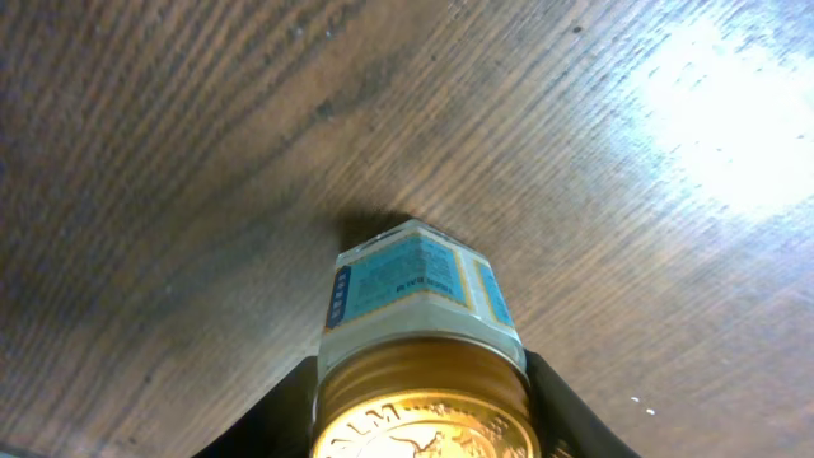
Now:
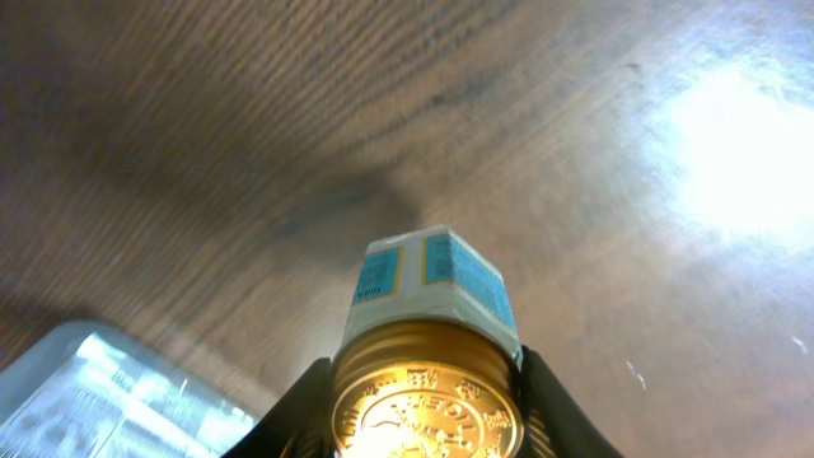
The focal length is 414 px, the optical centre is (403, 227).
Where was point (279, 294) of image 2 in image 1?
[185, 376]
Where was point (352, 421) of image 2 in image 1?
moved
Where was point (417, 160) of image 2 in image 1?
[317, 192]
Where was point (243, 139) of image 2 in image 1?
[83, 195]
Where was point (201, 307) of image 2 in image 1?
[94, 404]
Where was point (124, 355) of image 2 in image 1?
out of view
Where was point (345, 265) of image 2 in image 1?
[258, 332]
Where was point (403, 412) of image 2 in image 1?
moved
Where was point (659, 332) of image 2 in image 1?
[663, 357]
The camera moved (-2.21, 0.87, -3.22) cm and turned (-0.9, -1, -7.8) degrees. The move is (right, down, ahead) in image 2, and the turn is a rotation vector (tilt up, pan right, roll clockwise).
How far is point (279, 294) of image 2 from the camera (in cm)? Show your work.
In image 1: (185, 376)
Lens distortion: small
Without the rotation = (185, 376) rotated by (0.9, 1, 7.8) degrees = (178, 337)
Parallax in x = 178 - 279 = -101 px
Pixels from centre = 178 - 403 = -225 px
Depth = (focal length * move right - pixels from centre * move ahead) / parallax = (414 * (-2.21) - (-225) * (-3.22)) / (-101) = (-914.94 - 724.5) / (-101) = -1639.44 / (-101) = 16.2 cm
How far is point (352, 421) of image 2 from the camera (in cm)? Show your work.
In image 1: it moved, so can't triangulate
Depth by eye ≈ 7.6 cm
